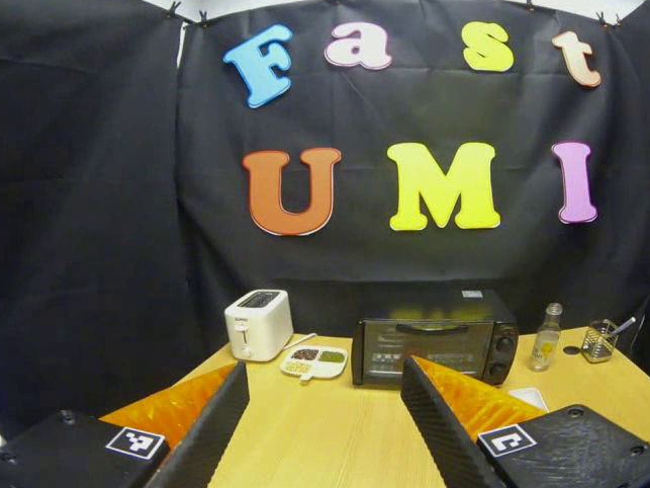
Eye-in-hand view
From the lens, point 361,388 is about 25.0 inches away.
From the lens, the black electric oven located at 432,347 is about 22.6 inches away.
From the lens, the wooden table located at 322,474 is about 14.8 inches away.
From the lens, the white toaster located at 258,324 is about 28.6 inches away.
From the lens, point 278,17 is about 35.5 inches away.
